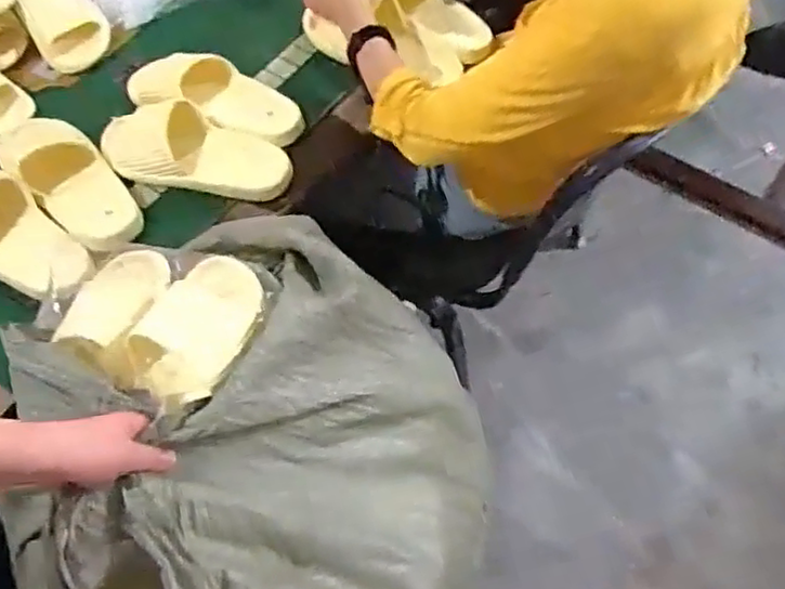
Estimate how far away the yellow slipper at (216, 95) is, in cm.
96.0
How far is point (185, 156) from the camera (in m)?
0.89
